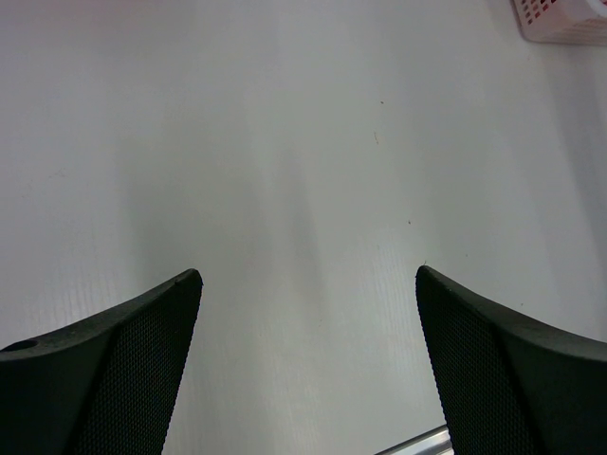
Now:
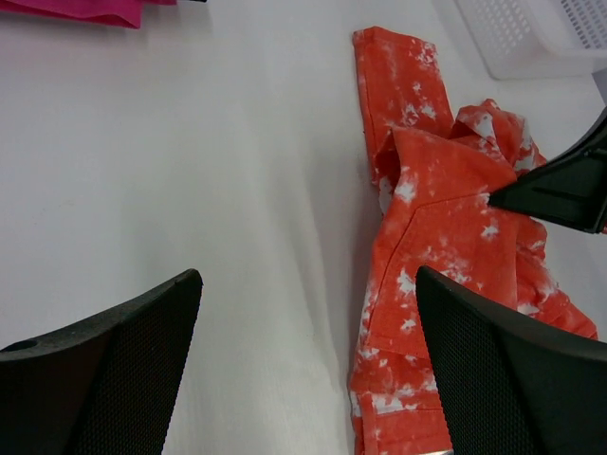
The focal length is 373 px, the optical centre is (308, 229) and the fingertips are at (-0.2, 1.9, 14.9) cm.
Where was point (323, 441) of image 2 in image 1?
[328, 427]
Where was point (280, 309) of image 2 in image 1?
[286, 292]
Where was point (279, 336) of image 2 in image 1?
[284, 320]
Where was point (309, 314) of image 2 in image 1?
[316, 298]
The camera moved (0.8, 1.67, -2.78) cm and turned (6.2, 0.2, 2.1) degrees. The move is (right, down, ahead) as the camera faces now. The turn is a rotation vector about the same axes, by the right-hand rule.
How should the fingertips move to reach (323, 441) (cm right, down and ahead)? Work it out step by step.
Match in image 1: (328, 427)
Lens distortion: small
With the camera's turn undone = (328, 427) rotated by (-6.2, -0.2, -2.1) degrees = (336, 481)
Shift in y = 481 - 441 = 40 px
Pixels from centre = 481 - 229 = 252 px
Depth = (focal length × move down - pixels from centre × move ahead) / shift = (373 × 1.67 - 252 × (-2.78)) / 40 = (622.91 - (-700.56)) / 40 = 1323.47 / 40 = 33.1 cm
Right of the camera ≈ 1.3 cm
Down from the camera ≈ 19.1 cm
Offset = (right, down, depth) - fingertips = (1.3, 19.1, 33.1) - (-0.2, 1.9, 14.9) = (1.5, 17.2, 18.2) cm
Would closing now pinch that exact spot? no
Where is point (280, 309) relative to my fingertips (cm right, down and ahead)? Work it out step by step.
Match in image 1: (286, 292)
Lens distortion: small
With the camera's turn undone = (286, 292) rotated by (-6.2, -0.2, -2.1) degrees = (287, 335)
Shift in y = 335 - 309 = 26 px
Pixels from centre = 335 - 229 = 106 px
Depth = (focal length × move down - pixels from centre × move ahead) / shift = (373 × 1.67 - 106 × (-2.78)) / 26 = (622.91 - (-294.68)) / 26 = 917.59 / 26 = 35.3 cm
Right of the camera = (x - centre x) × depth / focal length = (280 - 308) × 35.3 / 373 = -2.6 cm
Down from the camera = (y - centre y) × depth / focal length = (309 - 229) × 35.3 / 373 = 7.6 cm
Offset = (right, down, depth) - fingertips = (-2.6, 7.6, 35.3) - (-0.2, 1.9, 14.9) = (-2.4, 5.7, 20.4) cm
Would closing now pinch that exact spot? no
